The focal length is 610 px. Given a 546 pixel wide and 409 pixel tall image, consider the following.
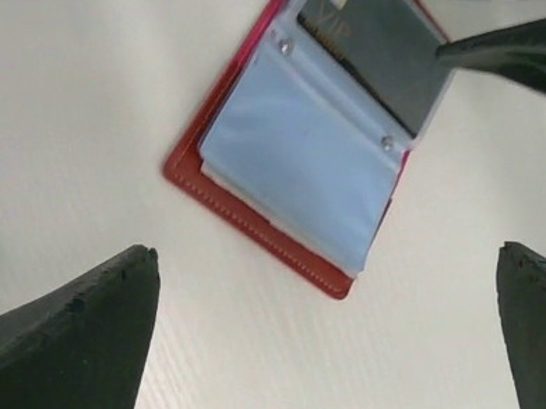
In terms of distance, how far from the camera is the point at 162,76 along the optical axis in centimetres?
23.7

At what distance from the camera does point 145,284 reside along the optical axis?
0.140 metres

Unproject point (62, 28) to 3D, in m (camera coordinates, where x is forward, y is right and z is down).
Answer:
(0.217, -0.074, -0.062)

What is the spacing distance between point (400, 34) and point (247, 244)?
12.6 centimetres

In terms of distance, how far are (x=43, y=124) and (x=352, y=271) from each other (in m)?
0.140

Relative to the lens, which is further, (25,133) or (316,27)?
(316,27)

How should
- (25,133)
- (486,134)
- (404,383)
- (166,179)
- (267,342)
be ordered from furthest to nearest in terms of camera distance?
(486,134) → (404,383) → (267,342) → (166,179) → (25,133)

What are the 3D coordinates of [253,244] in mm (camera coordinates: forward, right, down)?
(256, -8, 17)

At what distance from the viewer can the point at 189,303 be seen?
0.788 feet

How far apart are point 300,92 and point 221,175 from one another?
54 mm

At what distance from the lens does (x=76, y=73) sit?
8.63 inches

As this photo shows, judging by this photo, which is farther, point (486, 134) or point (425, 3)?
point (486, 134)

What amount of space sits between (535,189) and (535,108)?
5.3 cm

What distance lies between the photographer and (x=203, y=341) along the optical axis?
24.3cm

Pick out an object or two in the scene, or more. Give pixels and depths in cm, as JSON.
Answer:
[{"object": "card holder", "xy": [291, 145], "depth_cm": 25.7}]

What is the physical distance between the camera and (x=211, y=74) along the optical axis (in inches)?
9.75

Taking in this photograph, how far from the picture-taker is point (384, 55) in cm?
28.0

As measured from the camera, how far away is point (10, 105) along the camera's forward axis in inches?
8.18
